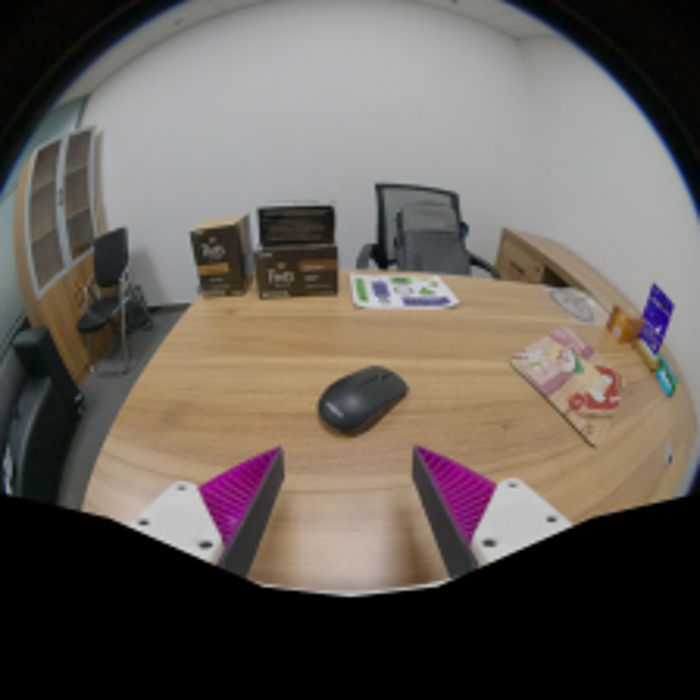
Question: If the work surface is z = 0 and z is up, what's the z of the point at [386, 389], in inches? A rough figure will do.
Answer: 1

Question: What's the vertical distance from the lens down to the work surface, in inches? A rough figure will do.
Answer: 10

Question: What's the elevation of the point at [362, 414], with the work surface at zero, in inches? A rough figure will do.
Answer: 1

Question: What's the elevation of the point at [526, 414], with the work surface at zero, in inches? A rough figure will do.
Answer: 0

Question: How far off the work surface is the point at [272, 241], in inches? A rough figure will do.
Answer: 4

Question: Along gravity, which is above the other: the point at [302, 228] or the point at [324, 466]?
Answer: point at [302, 228]

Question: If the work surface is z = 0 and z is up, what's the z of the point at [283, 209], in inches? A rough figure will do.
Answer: 6

